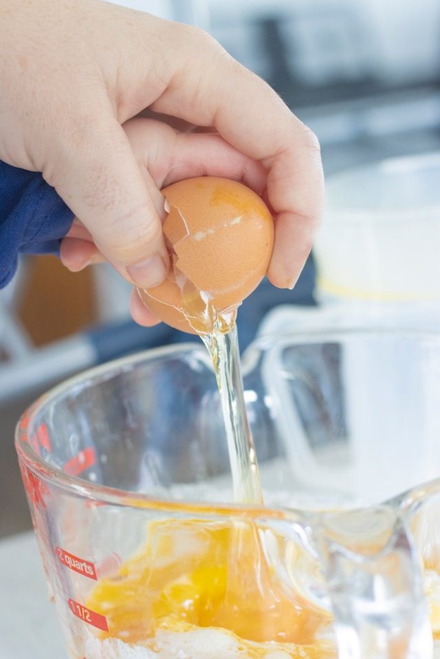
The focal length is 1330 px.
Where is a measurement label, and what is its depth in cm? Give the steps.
Position in the image: (76, 563)
Endpoints: (55, 550), (97, 577)
Size in pixels = sqrt((97 - 55)^2 + (577 - 550)^2) = 50 px
Physical size ≈ 1.7 cm
Distance = focal length * physical size / size in pixels = 1330 * 1.7 / 50 = 45.2 cm
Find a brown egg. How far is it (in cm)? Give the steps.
Position in the image: (211, 253)
Endpoints: (189, 331), (232, 180)
Size in pixels = sqrt((232 - 189)^2 + (331 - 180)^2) = 157 px
Physical size ≈ 5.9 cm
Distance = focal length * physical size / size in pixels = 1330 * 5.9 / 157 = 50.0 cm
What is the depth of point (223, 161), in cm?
52.3
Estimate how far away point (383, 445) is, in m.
0.63
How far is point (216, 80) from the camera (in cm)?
48.7
